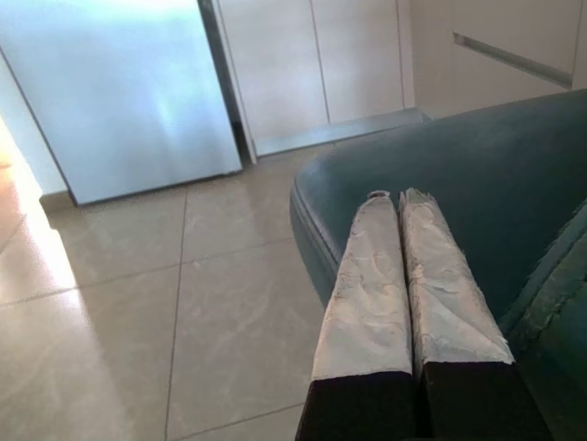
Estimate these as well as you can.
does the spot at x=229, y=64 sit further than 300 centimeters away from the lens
no
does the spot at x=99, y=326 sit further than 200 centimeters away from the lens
no
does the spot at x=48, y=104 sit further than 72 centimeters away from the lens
yes
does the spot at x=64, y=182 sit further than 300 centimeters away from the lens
no
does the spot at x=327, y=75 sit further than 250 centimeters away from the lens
no
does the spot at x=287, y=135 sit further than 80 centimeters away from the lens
yes
